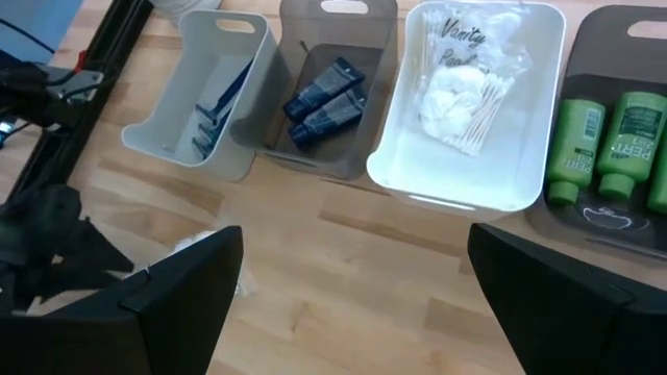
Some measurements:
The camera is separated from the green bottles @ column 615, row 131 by 302 millimetres.
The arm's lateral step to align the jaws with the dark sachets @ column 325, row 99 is 19 millimetres to the left.
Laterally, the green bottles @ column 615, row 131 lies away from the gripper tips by 243 millimetres to the right.
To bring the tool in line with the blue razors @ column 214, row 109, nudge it left.
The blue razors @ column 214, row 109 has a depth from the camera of 462 millimetres.
